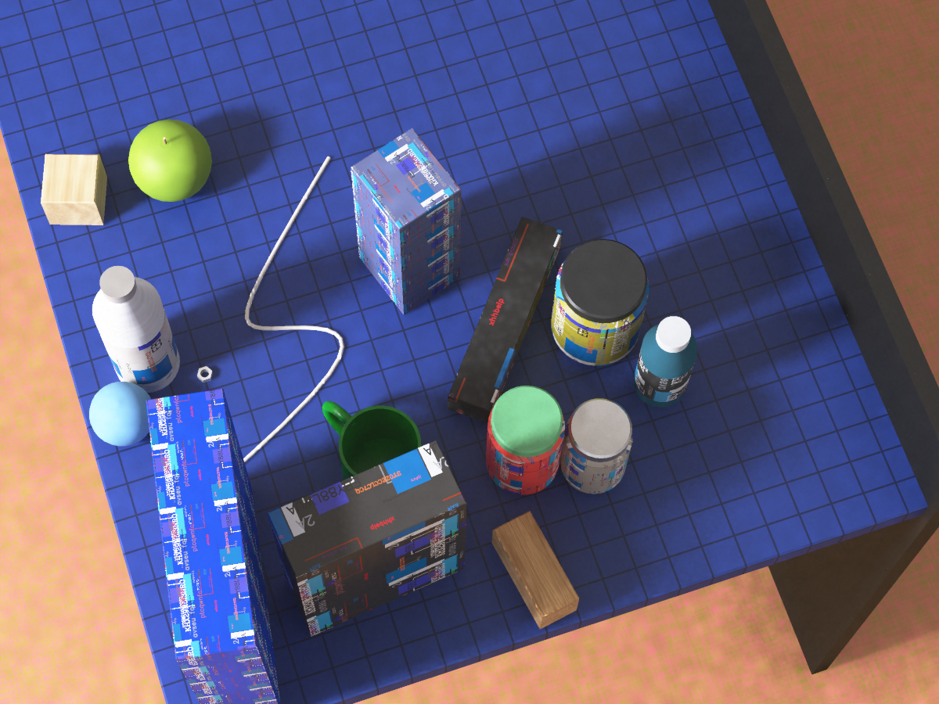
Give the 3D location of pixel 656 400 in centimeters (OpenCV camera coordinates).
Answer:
(17.5, 4.6, 193.1)

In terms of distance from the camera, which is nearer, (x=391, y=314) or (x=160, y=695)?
(x=391, y=314)

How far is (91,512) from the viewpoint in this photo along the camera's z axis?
2605 mm

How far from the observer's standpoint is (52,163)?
1974mm

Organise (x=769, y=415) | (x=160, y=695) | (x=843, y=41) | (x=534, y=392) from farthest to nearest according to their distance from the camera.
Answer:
(x=843, y=41)
(x=160, y=695)
(x=769, y=415)
(x=534, y=392)

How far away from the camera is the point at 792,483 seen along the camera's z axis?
1.92 m

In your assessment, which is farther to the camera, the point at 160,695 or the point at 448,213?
the point at 160,695

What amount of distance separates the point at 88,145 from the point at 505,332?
18.19 inches

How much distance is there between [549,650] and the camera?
8.357 feet

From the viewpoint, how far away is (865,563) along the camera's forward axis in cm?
217.0

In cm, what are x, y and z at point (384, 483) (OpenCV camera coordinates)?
(-7.0, 10.8, 170.2)

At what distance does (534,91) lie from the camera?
81.35 inches

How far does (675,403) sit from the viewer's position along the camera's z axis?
1948 millimetres

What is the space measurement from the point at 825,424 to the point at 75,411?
1100 mm

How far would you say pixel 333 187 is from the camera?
2.03 metres

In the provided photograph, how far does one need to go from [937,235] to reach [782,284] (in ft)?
2.73

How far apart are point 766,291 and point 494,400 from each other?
29.4cm
